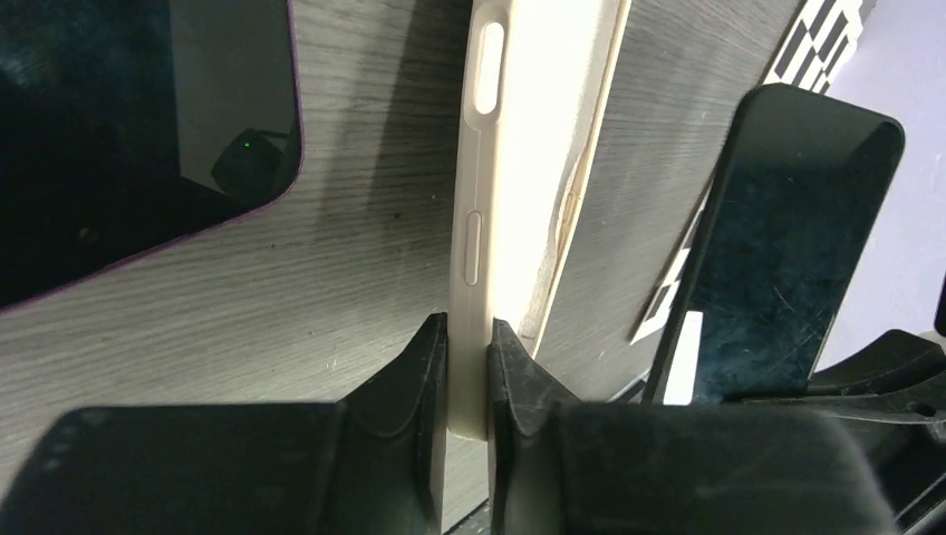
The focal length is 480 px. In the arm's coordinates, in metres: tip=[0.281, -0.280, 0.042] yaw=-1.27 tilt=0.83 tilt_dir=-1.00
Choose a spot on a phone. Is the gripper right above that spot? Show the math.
Phone: pixel (809, 158)
Spot straight below the gripper: (405, 288)
Error right in the image ≈ 0.125 m
Error up in the image ≈ 0.031 m
Image right, in the arm's axes = (cos(yaw), sin(yaw)) = (cos(-1.27), sin(-1.27)) = (0.296, -0.955)
Image up, in the arm's axes = (-sin(yaw), cos(yaw)) = (0.955, 0.296)
Move = error right * image right + error up * image up = 0.125 * (0.296, -0.955) + 0.031 * (0.955, 0.296) = (0.067, -0.110) m
Goal = tip + move = (0.281, -0.280) + (0.067, -0.110) = (0.348, -0.390) m
Distance to move = sqrt(0.067^2 + (-0.110)^2) = 0.129 m
Lined up (within 0.02 m)? 0.129 >= 0.02, so no
